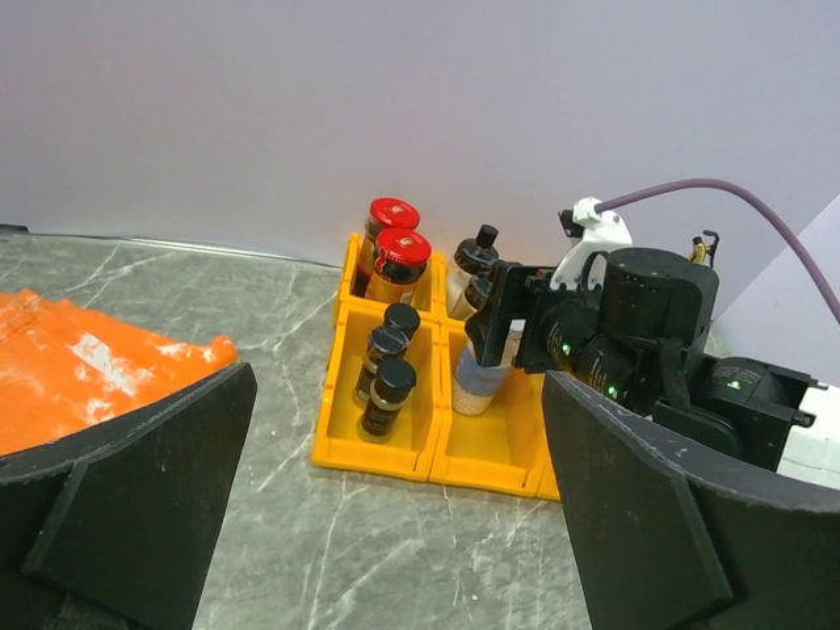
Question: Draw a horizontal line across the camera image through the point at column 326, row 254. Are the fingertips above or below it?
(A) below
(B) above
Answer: (A)

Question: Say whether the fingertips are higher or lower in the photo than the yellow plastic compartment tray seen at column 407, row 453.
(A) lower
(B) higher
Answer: (B)

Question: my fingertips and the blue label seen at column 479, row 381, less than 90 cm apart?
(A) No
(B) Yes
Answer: (B)

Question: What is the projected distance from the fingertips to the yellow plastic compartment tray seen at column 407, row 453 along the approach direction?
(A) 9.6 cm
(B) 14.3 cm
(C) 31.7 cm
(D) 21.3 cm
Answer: (B)

